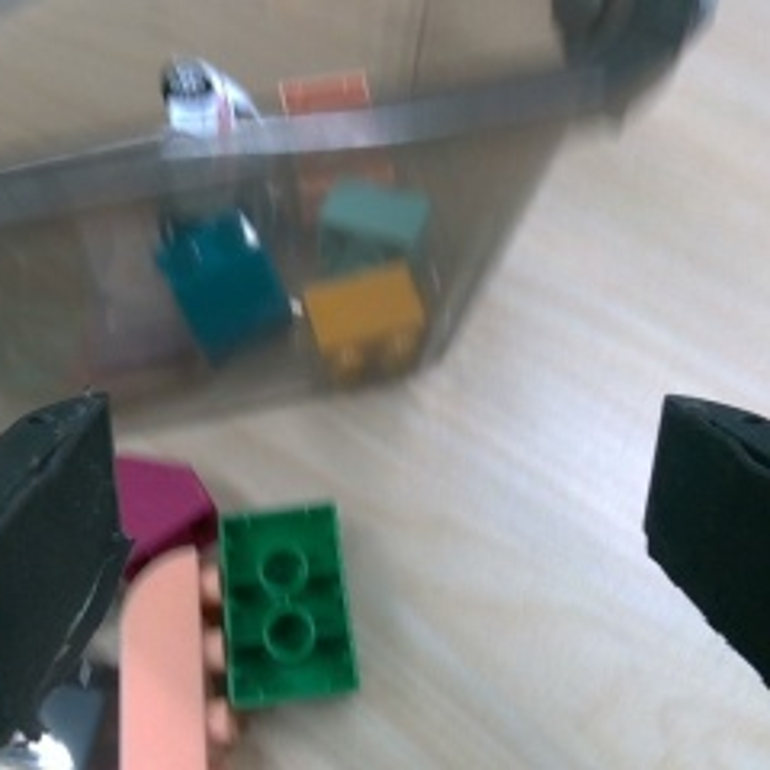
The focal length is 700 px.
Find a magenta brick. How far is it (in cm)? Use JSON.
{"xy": [162, 502], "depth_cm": 18.2}
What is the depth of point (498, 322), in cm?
24.0
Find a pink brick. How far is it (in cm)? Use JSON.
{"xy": [165, 675], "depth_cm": 16.3}
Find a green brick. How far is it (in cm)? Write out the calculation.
Position in the image: (287, 607)
Endpoints: (272, 513), (295, 701)
Span in pixels = sqrt((295 - 272)**2 + (701 - 513)**2) = 189 px
Actual span ~ 4.7 cm
Distance = focal length * actual span / span in pixels = 700 * 4.7 / 189 = 17.4 cm
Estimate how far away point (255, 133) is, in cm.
10.5
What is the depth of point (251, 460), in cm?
22.0
